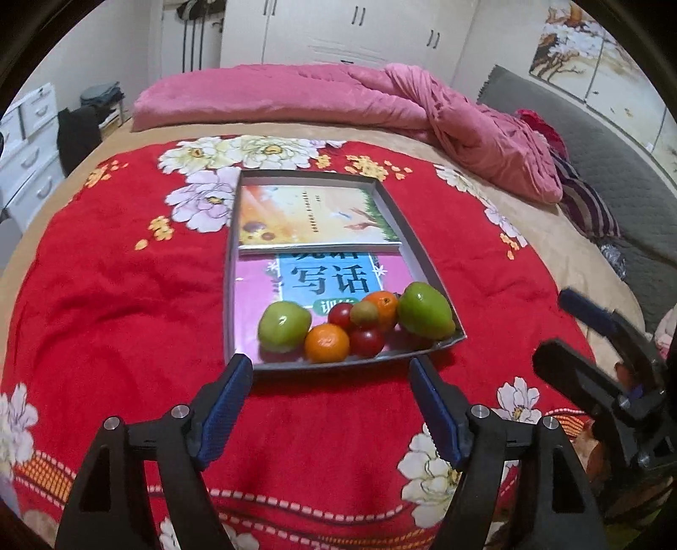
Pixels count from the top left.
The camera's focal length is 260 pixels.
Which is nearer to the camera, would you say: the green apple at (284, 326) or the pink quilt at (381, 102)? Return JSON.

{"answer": "green apple"}

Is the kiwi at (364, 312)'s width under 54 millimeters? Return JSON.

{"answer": true}

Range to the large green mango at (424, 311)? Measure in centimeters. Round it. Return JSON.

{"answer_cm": 21}

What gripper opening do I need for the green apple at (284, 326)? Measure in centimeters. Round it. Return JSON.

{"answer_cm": 4}

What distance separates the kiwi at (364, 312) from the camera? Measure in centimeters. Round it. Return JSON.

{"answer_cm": 22}

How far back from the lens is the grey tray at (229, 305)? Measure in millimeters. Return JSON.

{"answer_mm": 228}

